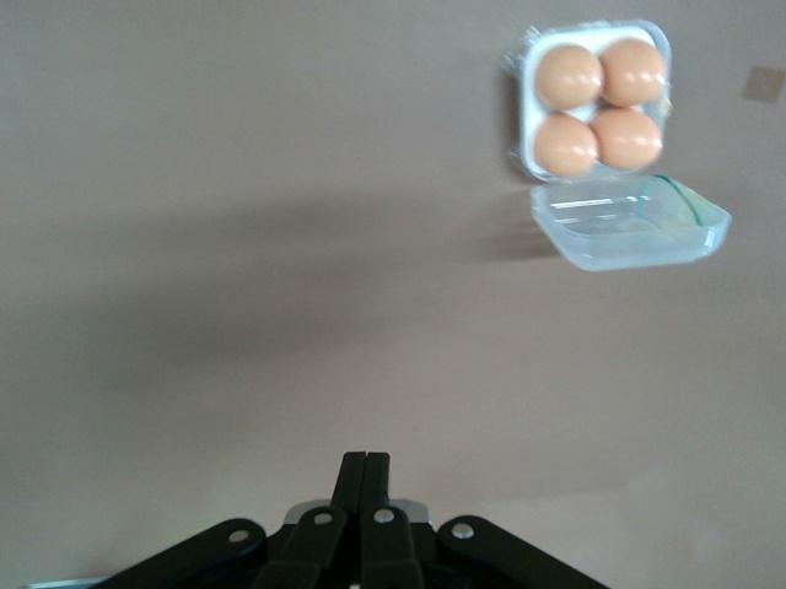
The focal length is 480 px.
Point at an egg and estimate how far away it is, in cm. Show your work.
Position in the image: (569, 76)
Edges: (536, 77), (602, 77)
Apparent size = 602 - 536 = 66 px
Real size ~ 4.4 cm
Depth = focal length * real size / apparent size = 480 * 4.4 / 66 = 32.0 cm
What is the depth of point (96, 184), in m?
0.380
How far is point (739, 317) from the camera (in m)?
0.447
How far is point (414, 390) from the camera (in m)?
0.468
